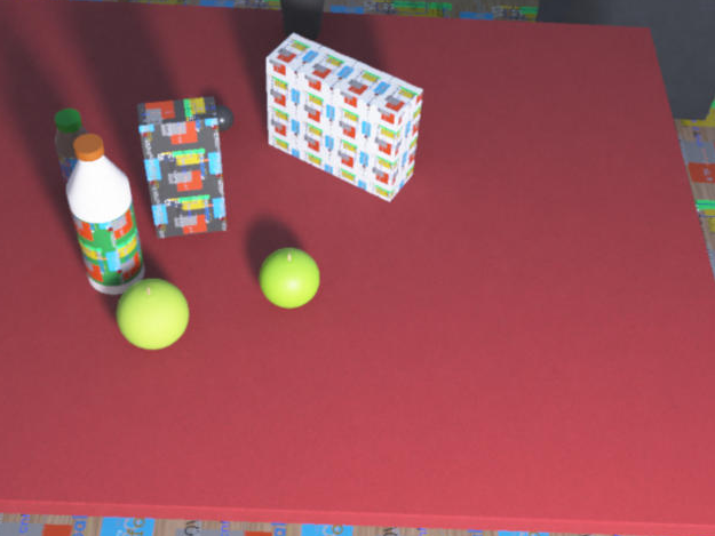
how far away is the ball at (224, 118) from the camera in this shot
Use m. 1.38
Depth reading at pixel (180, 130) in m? 1.15
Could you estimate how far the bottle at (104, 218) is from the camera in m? 1.12
